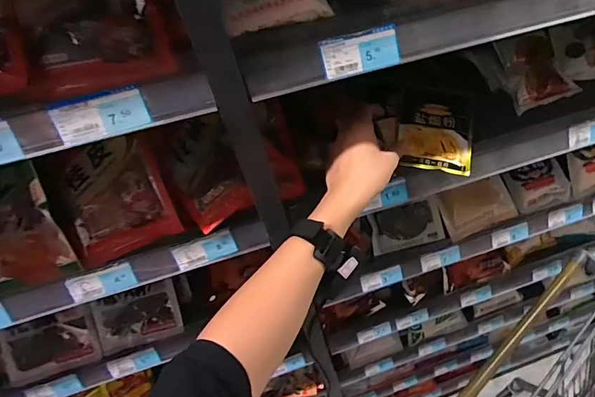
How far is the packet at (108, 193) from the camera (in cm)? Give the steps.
Endpoints: (87, 144), (132, 252)
Real size ≈ 14.7 cm
Size in pixels = √((132 − 87)² + (252 − 144)²) = 117 px
Focal length ≈ 430 px
Distance = focal length × real size ÷ size in pixels = 430 × 14.7 ÷ 117 = 54.0 cm
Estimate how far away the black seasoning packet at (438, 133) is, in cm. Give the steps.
Endpoints: (433, 90), (433, 170)
Real size ≈ 11.5 cm
Size in pixels = 170 − 90 = 80 px
Distance = focal length × real size ÷ size in pixels = 430 × 11.5 ÷ 80 = 61.8 cm
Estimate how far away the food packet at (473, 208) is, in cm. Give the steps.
Endpoints: (442, 219), (509, 194)
Real size ≈ 13.5 cm
Size in pixels = √((509 − 442)² + (219 − 194)²) = 72 px
Distance = focal length × real size ÷ size in pixels = 430 × 13.5 ÷ 72 = 80.6 cm
